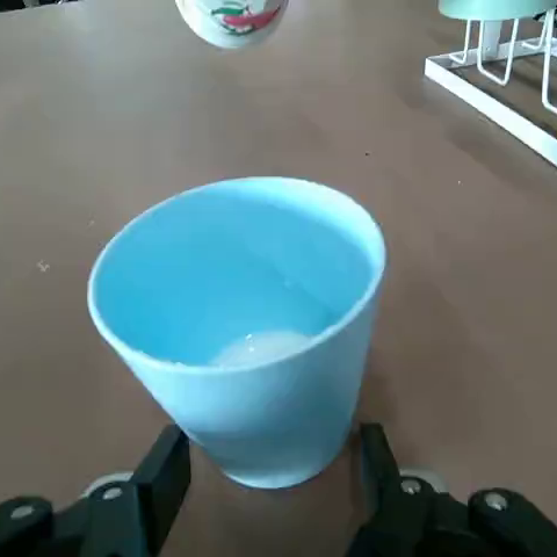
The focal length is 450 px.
[request] What lateral and vertical jog brings the TCP onto the line toward the cup, in centimeters?
[reply] left: 0.5; up: 4.0
[request] how far do I still have to push forward to be even with the cup
In centimeters, please. Digits only.
[reply] 1.7
